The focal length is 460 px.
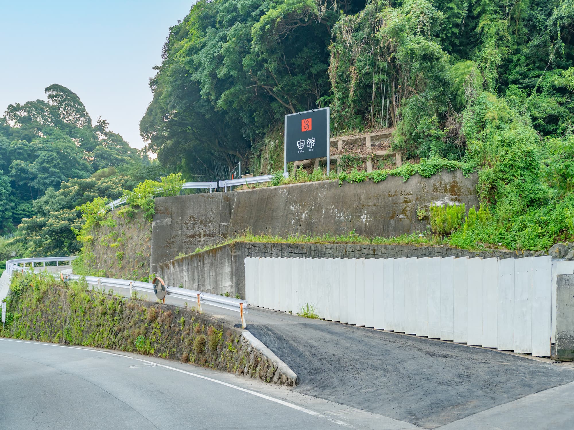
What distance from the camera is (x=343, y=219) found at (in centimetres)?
1791

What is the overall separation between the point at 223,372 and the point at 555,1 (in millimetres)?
21708

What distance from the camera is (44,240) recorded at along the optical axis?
37656mm

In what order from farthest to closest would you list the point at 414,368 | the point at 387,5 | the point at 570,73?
the point at 387,5
the point at 570,73
the point at 414,368

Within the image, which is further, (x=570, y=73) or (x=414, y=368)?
(x=570, y=73)

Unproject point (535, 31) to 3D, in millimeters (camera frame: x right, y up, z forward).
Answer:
(11650, 8645, 21516)

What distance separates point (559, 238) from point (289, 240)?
8.46 metres

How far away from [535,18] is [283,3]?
43.1ft

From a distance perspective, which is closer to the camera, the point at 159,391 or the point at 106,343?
the point at 159,391

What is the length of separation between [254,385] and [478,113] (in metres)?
14.2

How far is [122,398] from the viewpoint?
7516mm

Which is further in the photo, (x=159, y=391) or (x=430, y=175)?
(x=430, y=175)

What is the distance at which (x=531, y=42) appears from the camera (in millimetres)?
20812

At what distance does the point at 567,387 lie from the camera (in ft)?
21.3

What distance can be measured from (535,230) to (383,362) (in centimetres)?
683

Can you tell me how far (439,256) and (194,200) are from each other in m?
14.3

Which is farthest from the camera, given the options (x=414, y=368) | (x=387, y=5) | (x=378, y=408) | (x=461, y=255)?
(x=387, y=5)

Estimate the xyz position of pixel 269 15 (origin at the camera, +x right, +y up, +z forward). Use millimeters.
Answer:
(-942, 10860, 24859)

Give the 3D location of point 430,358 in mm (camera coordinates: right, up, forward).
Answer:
(2642, -2647, 8461)

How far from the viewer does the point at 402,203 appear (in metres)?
16.5

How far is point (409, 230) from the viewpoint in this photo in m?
16.1

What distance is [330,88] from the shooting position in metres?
28.9

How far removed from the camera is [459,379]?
7168 mm
